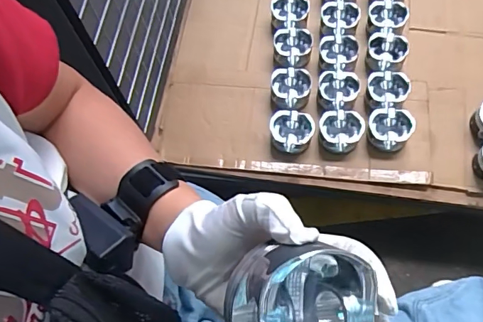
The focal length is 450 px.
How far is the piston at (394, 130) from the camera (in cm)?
92.7
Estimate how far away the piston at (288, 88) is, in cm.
96.7
